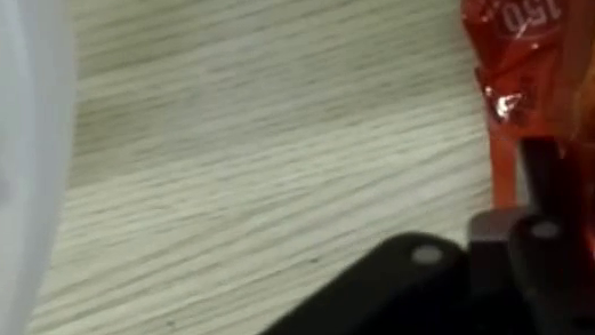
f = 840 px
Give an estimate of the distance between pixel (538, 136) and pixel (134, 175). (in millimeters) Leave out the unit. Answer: 105
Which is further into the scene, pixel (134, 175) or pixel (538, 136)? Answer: pixel (134, 175)
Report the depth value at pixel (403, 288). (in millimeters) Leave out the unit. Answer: 114
